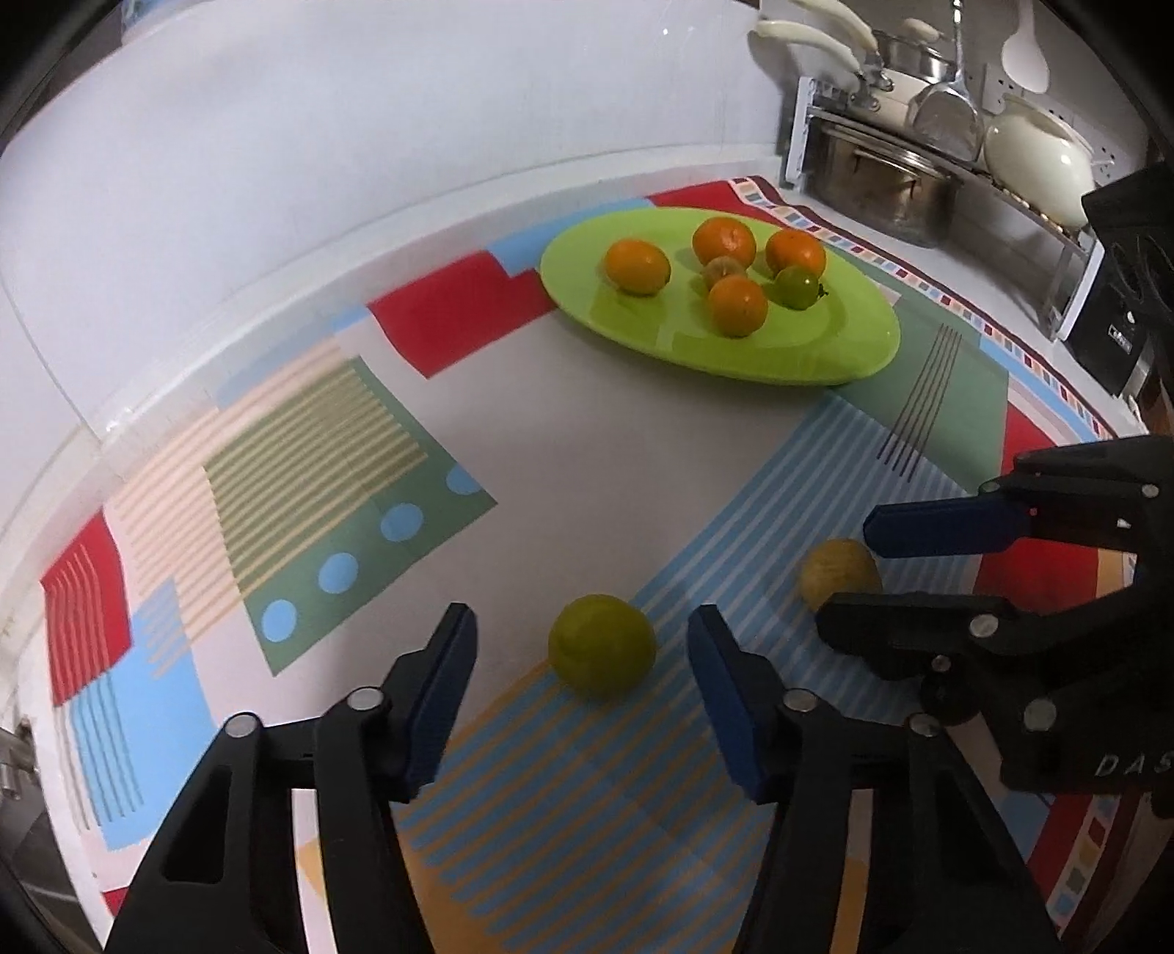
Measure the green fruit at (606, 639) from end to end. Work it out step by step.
True size ≈ 2.6 cm
Edges: (573, 689), (629, 605)
Apparent size = √((629 - 573)² + (689 - 605)²) = 101 px
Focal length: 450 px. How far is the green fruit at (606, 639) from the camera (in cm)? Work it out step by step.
Distance = focal length × true size / apparent size = 450 × 2.6 / 101 = 11.6 cm
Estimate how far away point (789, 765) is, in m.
0.06
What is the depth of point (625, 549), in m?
0.15
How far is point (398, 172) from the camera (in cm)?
19.4
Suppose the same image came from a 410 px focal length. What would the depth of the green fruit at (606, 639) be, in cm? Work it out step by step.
Distance = focal length × true size / apparent size = 410 × 2.6 / 101 = 10.6 cm
